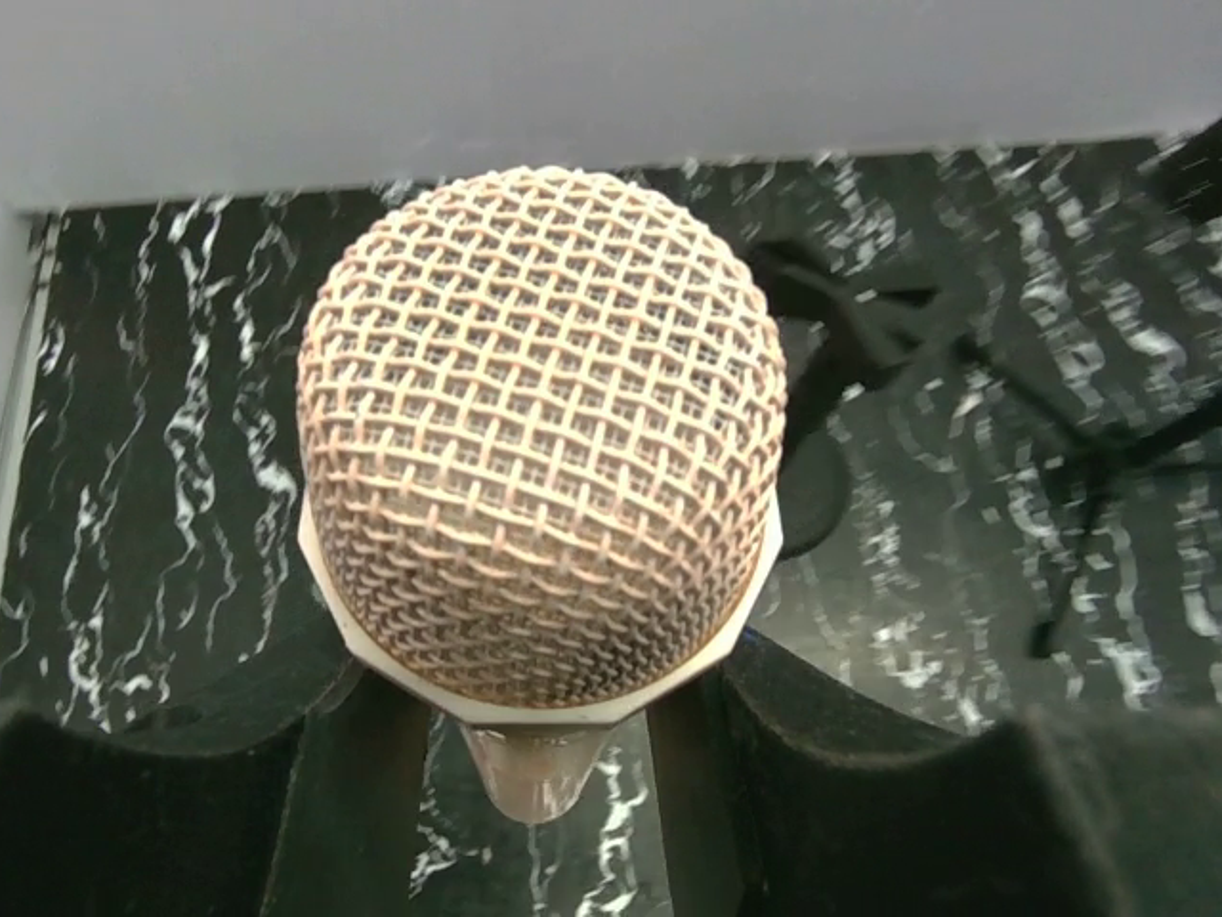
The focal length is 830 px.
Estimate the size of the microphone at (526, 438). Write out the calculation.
Physical span ~ 5.7 cm
Edges: (346, 253), (730, 647)
Apparent span = sqrt((730 - 346)**2 + (647 - 253)**2) = 550 px
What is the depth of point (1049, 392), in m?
0.556
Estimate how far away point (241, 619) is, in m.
0.519
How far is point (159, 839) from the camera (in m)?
0.046
